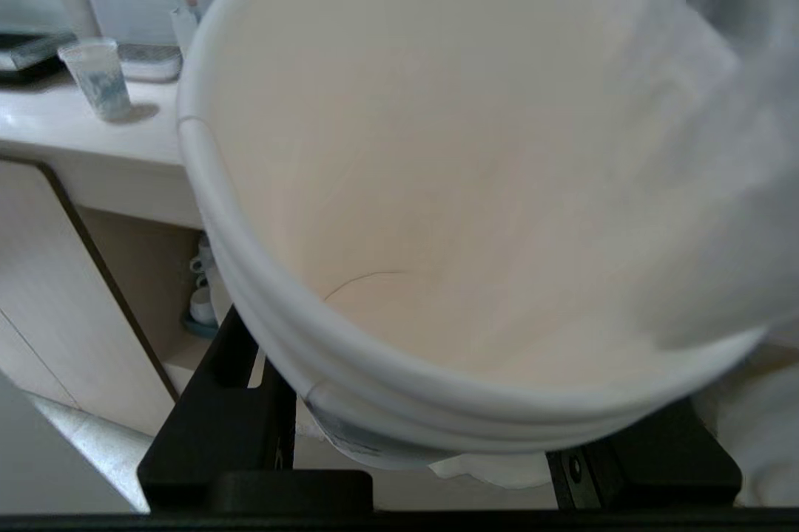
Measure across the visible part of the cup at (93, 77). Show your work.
Actual size ≈ 11.2 cm
Edge pixels: (85, 39), (103, 119)
Size in the image = √((103 - 85)² + (119 - 39)²) = 82 px
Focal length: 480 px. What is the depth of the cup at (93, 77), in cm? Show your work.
Distance from the camera = focal length · actual size / size in the image = 480 · 11.2 / 82 = 65.6 cm
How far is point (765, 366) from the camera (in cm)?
63.2
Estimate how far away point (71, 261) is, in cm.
81.1
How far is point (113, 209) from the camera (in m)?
0.70
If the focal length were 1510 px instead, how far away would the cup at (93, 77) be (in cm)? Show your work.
Distance from the camera = focal length · actual size / size in the image = 1510 · 11.2 / 82 = 206.2 cm
